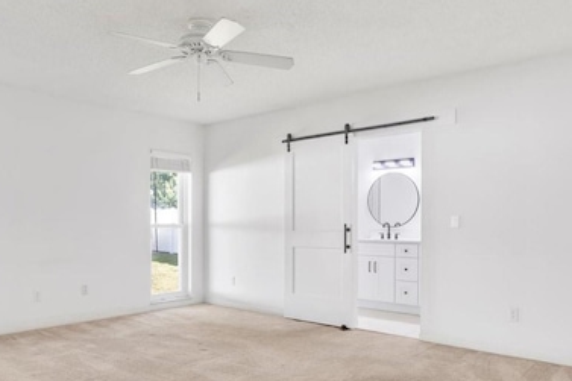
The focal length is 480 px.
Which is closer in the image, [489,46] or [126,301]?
[489,46]

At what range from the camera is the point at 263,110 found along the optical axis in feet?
21.3

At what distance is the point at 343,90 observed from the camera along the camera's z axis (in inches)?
220

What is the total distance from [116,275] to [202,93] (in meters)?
2.59

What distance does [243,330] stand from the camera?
5.38m

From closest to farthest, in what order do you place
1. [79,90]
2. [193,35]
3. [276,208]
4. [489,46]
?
1. [193,35]
2. [489,46]
3. [79,90]
4. [276,208]

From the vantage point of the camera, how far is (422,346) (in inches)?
185

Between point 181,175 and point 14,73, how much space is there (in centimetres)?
281

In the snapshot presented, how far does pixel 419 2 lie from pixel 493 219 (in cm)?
223

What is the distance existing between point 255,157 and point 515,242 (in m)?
3.52

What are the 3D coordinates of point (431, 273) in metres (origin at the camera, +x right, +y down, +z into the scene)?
(1.48, 0.86, 4.93)

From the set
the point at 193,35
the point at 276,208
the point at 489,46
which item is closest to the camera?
the point at 193,35

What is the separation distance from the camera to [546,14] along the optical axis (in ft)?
11.7

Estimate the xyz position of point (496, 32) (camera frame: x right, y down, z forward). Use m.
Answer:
(1.63, -1.21, 3.89)

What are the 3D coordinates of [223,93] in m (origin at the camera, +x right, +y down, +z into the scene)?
(-0.72, -1.10, 5.58)

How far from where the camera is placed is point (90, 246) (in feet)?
19.3

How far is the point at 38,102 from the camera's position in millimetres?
5520

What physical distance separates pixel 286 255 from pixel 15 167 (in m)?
3.34

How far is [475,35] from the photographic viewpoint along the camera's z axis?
3.95 meters

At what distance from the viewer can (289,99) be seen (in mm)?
5949

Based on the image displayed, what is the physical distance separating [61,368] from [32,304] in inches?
68.8

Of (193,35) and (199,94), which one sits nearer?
(193,35)

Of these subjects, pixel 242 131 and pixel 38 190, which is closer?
pixel 38 190
